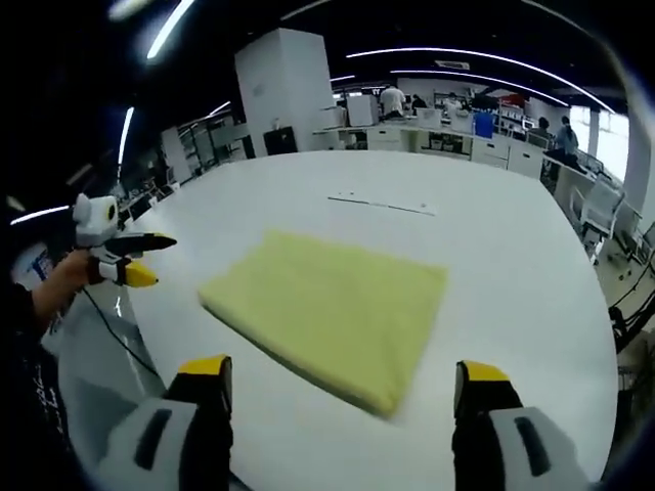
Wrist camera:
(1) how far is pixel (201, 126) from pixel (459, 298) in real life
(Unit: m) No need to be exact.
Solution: Somewhere around 7.42 m.
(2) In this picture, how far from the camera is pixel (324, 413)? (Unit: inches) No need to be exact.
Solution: Its depth is about 7 in.
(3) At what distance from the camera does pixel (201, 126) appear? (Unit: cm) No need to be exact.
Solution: 457 cm, roughly.
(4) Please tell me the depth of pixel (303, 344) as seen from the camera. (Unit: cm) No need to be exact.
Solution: Close to 25 cm.
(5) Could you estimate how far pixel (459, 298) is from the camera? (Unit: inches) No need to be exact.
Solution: 11 in.
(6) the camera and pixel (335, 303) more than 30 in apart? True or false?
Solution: False.
